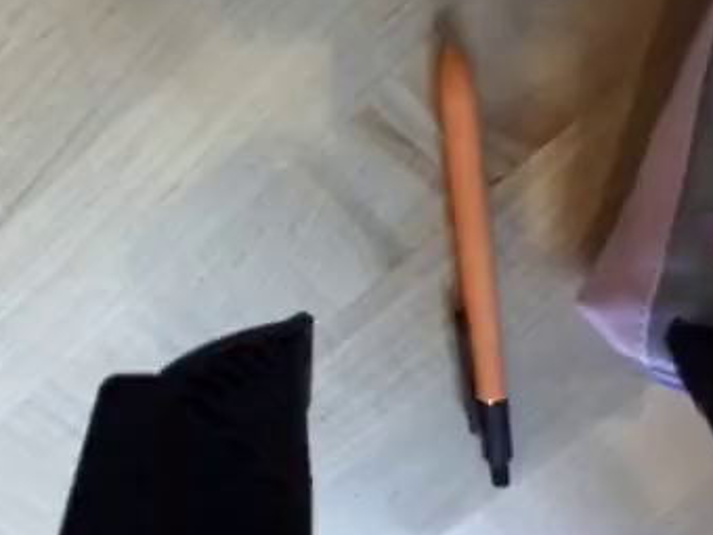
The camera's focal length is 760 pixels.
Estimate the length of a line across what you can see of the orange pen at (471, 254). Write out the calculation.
Real span ≈ 15.0 cm
Edge pixels: (451, 33), (493, 482)
Span in the image = √((493 − 451)² + (482 − 33)²) = 451 px
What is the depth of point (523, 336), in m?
0.257
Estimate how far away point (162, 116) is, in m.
0.231
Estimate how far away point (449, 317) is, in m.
0.254
